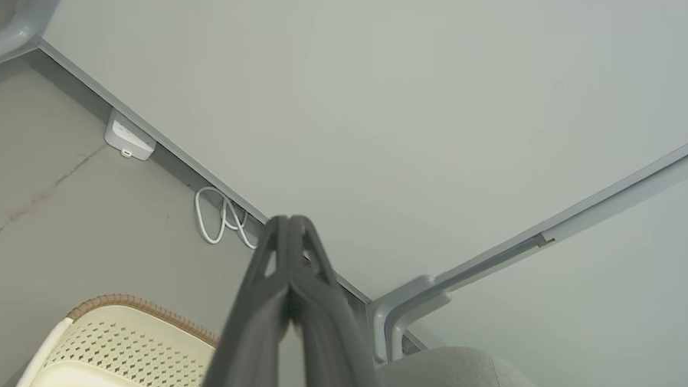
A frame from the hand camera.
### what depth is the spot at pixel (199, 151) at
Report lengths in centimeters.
71.1 centimeters.

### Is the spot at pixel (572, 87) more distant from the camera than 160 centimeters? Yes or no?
No.

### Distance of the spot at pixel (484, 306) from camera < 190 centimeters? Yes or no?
Yes.

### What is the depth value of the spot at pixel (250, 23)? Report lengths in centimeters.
58.2 centimeters.

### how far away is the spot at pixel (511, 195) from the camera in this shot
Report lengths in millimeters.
778 millimeters.

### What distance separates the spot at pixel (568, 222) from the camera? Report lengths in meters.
0.820 meters.

